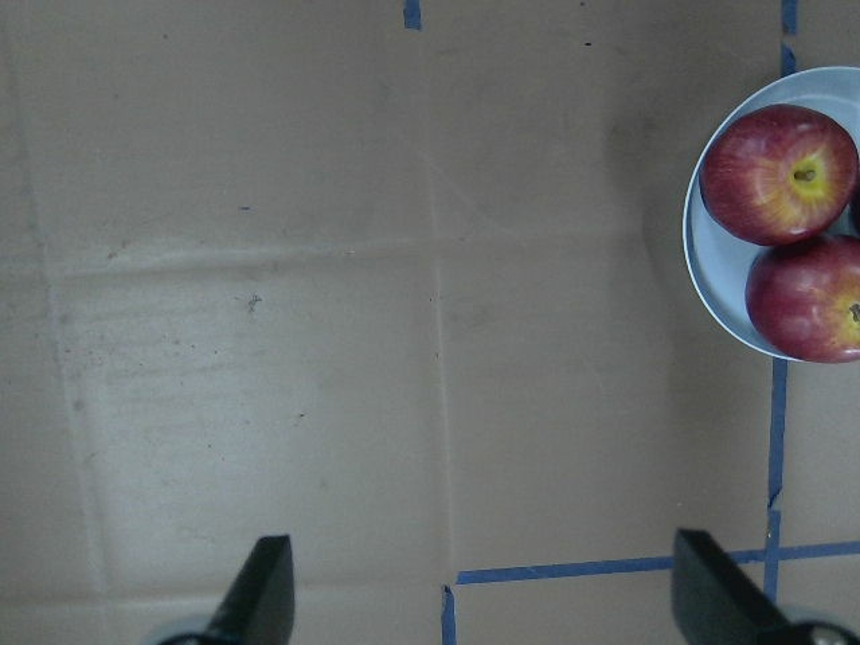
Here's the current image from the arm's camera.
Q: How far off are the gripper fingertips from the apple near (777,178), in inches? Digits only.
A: 11
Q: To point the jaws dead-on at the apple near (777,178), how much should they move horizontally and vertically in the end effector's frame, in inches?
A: right by 7, then up by 5
